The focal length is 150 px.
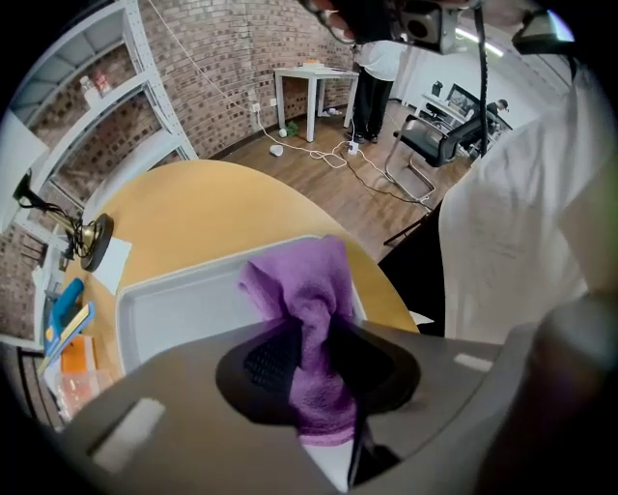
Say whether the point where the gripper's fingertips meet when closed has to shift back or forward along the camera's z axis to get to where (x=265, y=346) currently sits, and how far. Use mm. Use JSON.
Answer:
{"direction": "back", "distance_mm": 51}

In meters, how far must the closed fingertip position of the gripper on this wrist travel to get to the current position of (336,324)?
0.024

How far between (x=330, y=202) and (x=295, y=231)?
0.988 metres

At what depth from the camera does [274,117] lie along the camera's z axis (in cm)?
133.9

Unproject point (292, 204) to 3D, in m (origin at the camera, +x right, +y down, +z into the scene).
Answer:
(-0.022, -0.045, 0.158)

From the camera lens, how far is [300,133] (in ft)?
4.703

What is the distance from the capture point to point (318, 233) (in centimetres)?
14.7

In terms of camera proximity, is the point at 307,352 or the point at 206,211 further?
the point at 206,211

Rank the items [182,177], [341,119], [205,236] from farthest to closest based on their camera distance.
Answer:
1. [341,119]
2. [182,177]
3. [205,236]

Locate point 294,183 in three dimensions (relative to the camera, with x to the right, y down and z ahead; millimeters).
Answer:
(-136, -503, 1134)

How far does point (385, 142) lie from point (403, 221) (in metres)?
1.176

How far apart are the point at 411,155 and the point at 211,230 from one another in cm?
205.3

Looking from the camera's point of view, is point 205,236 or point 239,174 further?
point 239,174

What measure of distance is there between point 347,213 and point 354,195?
19.2cm

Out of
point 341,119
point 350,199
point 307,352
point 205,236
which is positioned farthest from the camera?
point 341,119

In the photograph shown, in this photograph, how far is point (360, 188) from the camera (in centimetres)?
114.3

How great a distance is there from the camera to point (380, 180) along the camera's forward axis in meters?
1.197

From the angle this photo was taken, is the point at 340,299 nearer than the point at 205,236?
Yes

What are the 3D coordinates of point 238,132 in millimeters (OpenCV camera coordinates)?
(-761, -1157, 1196)

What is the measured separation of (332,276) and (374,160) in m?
1.606

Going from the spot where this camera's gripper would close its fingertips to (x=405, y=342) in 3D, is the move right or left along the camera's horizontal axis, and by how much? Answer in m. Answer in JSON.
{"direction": "right", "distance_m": 0.034}

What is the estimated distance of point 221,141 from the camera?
1.137m

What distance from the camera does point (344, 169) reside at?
1221 mm

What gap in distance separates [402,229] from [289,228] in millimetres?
1132

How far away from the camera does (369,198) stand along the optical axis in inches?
43.56

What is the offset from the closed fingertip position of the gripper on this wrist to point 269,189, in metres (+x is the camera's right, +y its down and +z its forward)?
(-0.058, -0.120, 0.055)

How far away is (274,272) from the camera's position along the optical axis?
4.03 inches
